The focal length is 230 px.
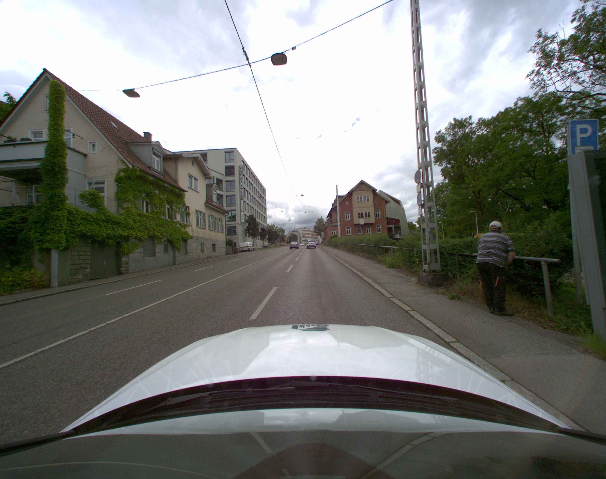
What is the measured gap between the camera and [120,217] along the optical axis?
45.6 feet

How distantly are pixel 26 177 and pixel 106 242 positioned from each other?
27.5 ft

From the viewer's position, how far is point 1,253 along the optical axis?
9.43m

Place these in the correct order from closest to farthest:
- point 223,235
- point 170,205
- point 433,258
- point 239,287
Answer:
point 433,258, point 239,287, point 170,205, point 223,235

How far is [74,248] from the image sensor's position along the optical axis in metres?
11.2

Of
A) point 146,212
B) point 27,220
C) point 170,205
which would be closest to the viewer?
point 27,220

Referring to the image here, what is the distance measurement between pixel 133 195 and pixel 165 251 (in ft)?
17.3

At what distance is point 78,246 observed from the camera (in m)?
11.5

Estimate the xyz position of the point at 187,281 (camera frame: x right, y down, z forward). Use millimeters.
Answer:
(-5190, 1827, 9829)

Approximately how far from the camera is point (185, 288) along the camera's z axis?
26.1ft

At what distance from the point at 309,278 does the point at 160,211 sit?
15198 mm

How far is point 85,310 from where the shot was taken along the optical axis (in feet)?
18.8

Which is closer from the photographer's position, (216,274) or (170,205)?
(216,274)

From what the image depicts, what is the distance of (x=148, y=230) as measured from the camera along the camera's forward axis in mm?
16411

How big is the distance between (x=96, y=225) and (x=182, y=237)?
27.5 feet

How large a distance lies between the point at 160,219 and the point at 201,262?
515 centimetres

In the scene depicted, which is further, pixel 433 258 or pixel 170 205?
pixel 170 205

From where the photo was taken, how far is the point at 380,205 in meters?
50.7

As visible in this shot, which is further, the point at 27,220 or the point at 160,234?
the point at 160,234

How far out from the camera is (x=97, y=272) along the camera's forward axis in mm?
12700

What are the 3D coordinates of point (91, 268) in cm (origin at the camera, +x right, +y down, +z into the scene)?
(-1172, 162, 1230)

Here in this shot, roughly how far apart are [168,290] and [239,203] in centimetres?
4747

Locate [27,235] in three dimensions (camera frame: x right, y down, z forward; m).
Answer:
(-11.84, -0.11, 9.61)
